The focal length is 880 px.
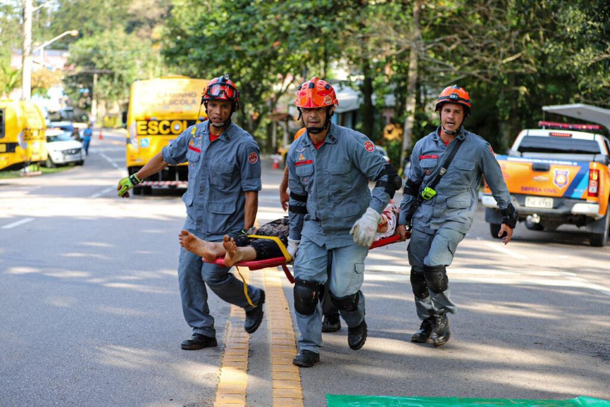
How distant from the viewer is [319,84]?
213 inches

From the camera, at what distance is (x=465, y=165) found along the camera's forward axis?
617cm

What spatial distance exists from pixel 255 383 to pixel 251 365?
437mm

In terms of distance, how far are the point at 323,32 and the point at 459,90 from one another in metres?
20.9

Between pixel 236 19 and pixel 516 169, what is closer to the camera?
pixel 516 169

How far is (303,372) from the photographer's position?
5.52 metres

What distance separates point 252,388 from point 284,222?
1.37 metres

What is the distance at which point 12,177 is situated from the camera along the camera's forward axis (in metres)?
26.9

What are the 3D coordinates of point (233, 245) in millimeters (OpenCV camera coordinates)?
(-432, 251, 5305)

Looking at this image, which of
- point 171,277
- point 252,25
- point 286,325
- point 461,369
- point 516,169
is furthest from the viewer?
point 252,25

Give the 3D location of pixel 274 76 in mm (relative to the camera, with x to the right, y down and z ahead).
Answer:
(-1398, -5896, 41000)

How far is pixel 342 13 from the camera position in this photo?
90.2ft

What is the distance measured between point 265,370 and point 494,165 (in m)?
2.18

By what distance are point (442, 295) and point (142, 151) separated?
14.8 metres

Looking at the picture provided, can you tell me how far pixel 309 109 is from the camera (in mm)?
5402

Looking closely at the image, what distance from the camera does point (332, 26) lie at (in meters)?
26.1

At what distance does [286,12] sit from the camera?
87.4 feet

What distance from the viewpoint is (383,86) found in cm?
3062

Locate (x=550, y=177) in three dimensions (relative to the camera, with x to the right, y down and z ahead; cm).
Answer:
(369, -39, 1326)

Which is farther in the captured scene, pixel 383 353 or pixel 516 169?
pixel 516 169

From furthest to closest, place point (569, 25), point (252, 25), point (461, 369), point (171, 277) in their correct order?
point (252, 25)
point (569, 25)
point (171, 277)
point (461, 369)

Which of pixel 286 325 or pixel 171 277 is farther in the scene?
pixel 171 277

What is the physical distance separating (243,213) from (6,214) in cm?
1016
